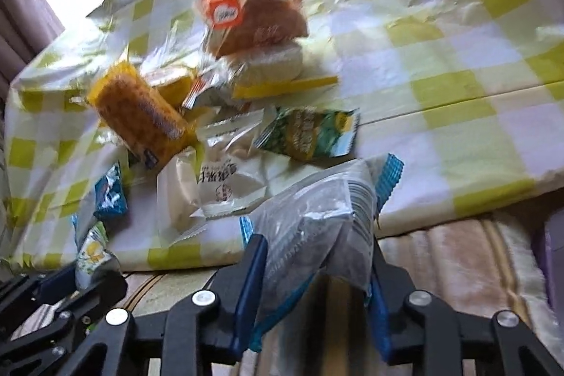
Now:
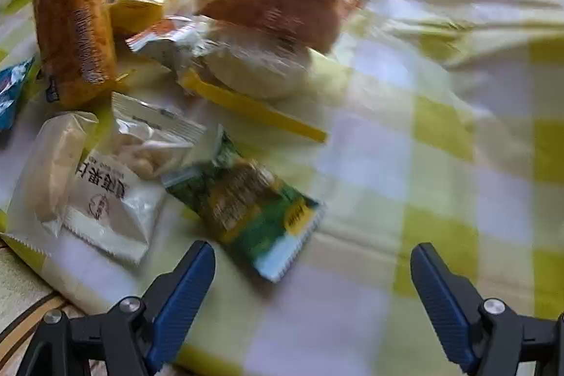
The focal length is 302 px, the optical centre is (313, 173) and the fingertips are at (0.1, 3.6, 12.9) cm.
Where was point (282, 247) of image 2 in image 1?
[343, 139]
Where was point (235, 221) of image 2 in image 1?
[309, 143]
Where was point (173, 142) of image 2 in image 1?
[249, 128]
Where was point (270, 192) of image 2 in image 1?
[318, 114]
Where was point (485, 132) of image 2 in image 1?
[441, 13]
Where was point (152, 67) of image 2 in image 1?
[207, 113]
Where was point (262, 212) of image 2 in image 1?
[321, 127]
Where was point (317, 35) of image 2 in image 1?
[292, 27]
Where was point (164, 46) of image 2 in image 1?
[208, 93]
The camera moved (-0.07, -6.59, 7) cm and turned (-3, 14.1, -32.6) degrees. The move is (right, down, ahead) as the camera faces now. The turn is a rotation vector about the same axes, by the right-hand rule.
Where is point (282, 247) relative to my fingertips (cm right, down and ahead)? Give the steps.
In image 1: (343, 139)
Lens distortion: small
With the camera's turn undone = (343, 139) rotated by (3, -14.1, 32.6) degrees = (290, 125)
Shift in y = 125 - 247 = -122 px
Pixels from centre = 125 - 173 = -48 px
Depth = (focal length · move down - pixels from centre · move ahead) / shift = (302 · (-6.59) - (-48) · 7) / (-122) = (-1990.18 - (-336)) / (-122) = -1654.18 / (-122) = 13.6 cm
Right of the camera = (x - centre x) · depth / focal length = (282 - 313) · 13.6 / 302 = -1.4 cm
Down from the camera = (y - centre y) · depth / focal length = (247 - 173) · 13.6 / 302 = 3.3 cm
Offset = (right, down, depth) - fingertips = (-1.4, 3.3, 13.6) - (0.1, 3.6, 12.9) = (-1.5, -0.3, 0.7) cm
Would the fingertips close on that exact spot? maybe
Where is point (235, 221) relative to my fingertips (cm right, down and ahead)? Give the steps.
In image 1: (309, 143)
Lens distortion: small
With the camera's turn undone = (309, 143) rotated by (3, -14.1, 32.6) degrees = (259, 108)
Shift in y = 108 - 221 = -113 px
Pixels from centre = 108 - 173 = -65 px
Depth = (focal length · move down - pixels from centre · move ahead) / shift = (302 · (-6.59) - (-65) · 7) / (-113) = (-1990.18 - (-455)) / (-113) = -1535.18 / (-113) = 13.6 cm
Right of the camera = (x - centre x) · depth / focal length = (235 - 313) · 13.6 / 302 = -3.5 cm
Down from the camera = (y - centre y) · depth / focal length = (221 - 173) · 13.6 / 302 = 2.2 cm
Offset = (right, down, depth) - fingertips = (-3.5, 2.2, 13.6) - (0.1, 3.6, 12.9) = (-3.6, -1.4, 0.7) cm
Would the fingertips close on that exact spot? maybe
